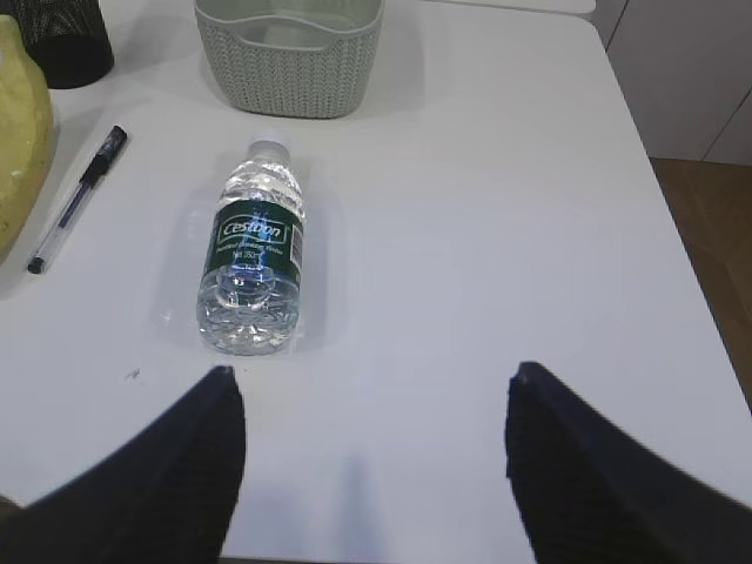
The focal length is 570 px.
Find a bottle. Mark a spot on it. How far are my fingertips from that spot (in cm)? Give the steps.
Where the fingertips would meet: pixel (373, 381), depth ≈ 12.1 cm
Bottle: pixel (253, 262), depth ≈ 33.9 cm
Forward = object depth − fingertip depth = 33.9 − 12.1 = 21.8 cm
Right of the fingertips ≈ -7.3 cm
Down from the fingertips ≈ -2.4 cm
Total distance = √(forward² + right² + down²) = √(21.8² + (-7.3)² + (-2.4)²) = 23.1 cm
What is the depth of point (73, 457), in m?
0.32
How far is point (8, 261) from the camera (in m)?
0.40
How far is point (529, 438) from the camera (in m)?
0.10
